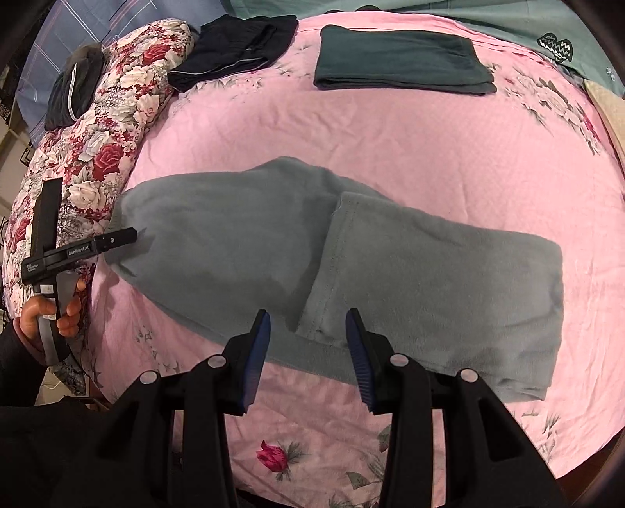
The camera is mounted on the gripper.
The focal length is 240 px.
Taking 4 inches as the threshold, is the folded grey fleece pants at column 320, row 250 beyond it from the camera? yes
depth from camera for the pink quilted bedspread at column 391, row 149 8.7 inches
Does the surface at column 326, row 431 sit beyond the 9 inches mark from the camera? no
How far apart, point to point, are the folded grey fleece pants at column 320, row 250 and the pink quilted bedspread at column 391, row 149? 5.2 inches
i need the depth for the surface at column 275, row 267 7.9 inches
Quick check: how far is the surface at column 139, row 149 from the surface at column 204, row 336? 16.0 inches
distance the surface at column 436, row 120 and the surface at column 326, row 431 13.0 inches
